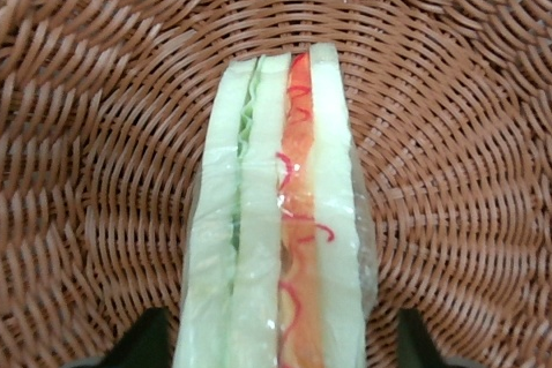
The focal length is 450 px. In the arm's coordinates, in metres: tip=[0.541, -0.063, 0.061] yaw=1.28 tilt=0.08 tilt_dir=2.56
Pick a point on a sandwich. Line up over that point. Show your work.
Sandwich: at (275, 276)
Where the gripper would land: (286, 321)
Error right in the picture ≈ -0.001 m
Error up in the picture ≈ 0.030 m
Picture right, in the arm's axes = (cos(yaw), sin(yaw)) = (cos(1.28), sin(1.28)) = (0.287, 0.958)
Picture up, in the arm's axes = (-sin(yaw), cos(yaw)) = (-0.958, 0.287)
Move = error right × picture right + error up × picture up = -0.001 × (0.287, 0.958) + 0.030 × (-0.958, 0.287) = (-0.029, 0.008) m
New position = tip + move = (0.541, -0.063) + (-0.029, 0.008) = (0.512, -0.055) m
Distance to move = √((-0.029)² + 0.008²) = 0.030 m
Already lined up (within 0.02 m)? 0.030 ≥ 0.02, so no
